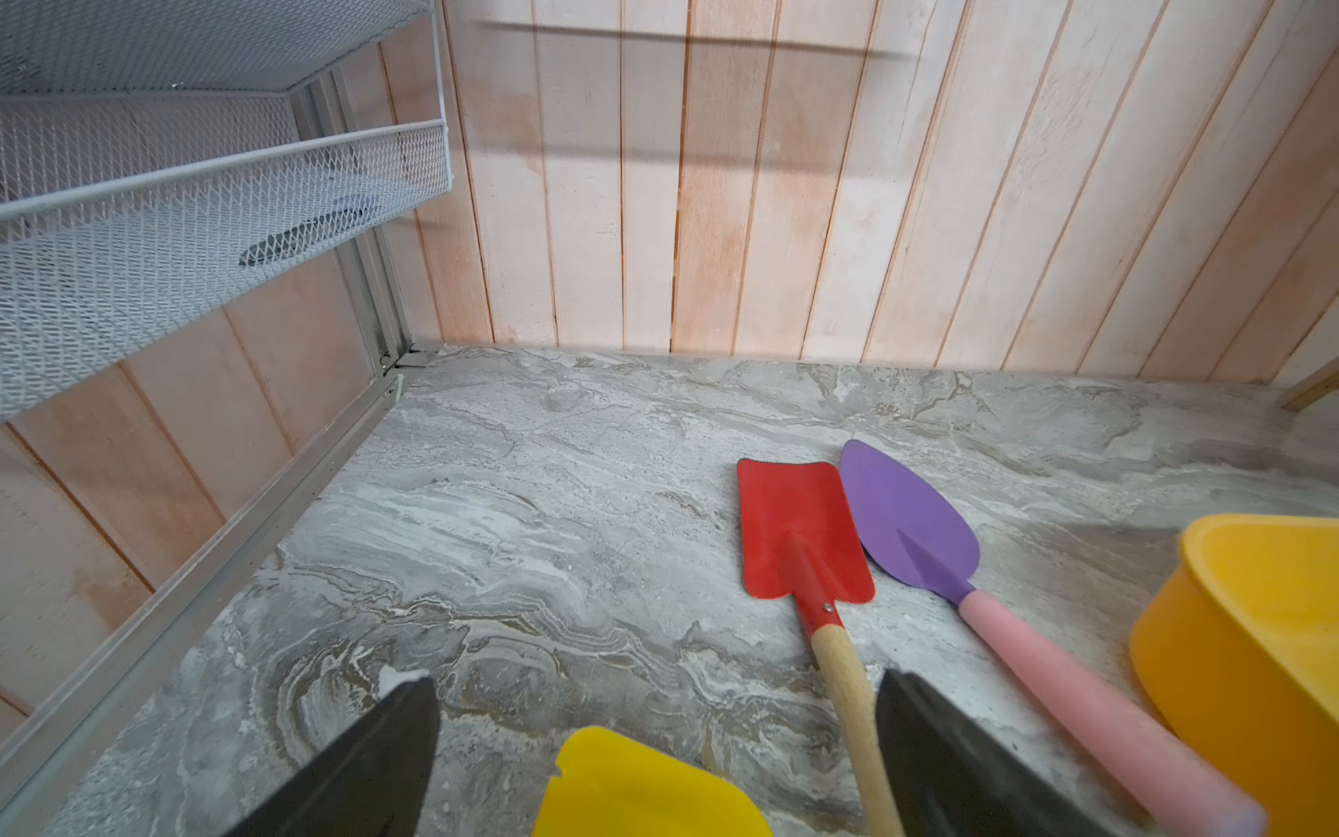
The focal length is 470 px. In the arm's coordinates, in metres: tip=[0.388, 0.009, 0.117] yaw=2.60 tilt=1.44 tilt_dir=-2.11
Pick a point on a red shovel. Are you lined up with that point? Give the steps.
Red shovel: at (800, 532)
Where the gripper would land if it went straight down: below the picture
Error right in the picture ≈ 0.083 m
Error up in the picture ≈ 0.137 m
Picture right, in the arm's axes = (cos(yaw), sin(yaw)) = (cos(2.60), sin(2.60)) = (-0.857, 0.516)
Picture up, in the arm's axes = (-sin(yaw), cos(yaw)) = (-0.516, -0.857)
Move = error right × picture right + error up × picture up = 0.083 × (-0.857, 0.516) + 0.137 × (-0.516, -0.857) = (-0.142, -0.075) m
Target = tip + move = (0.388, 0.009) + (-0.142, -0.075) = (0.246, -0.066) m
Length of the move = √((-0.142)² + (-0.075)²) = 0.161 m
Lined up (within 0.02 m)? 0.161 ≥ 0.02, so no
